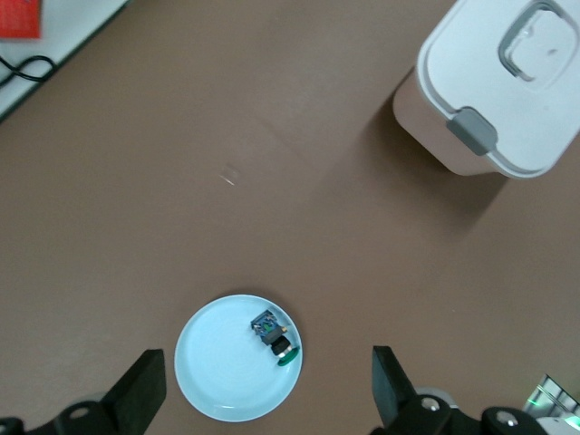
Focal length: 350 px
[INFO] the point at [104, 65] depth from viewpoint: 51.4 cm
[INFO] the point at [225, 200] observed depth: 53.4 cm
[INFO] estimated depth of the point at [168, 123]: 52.5 cm
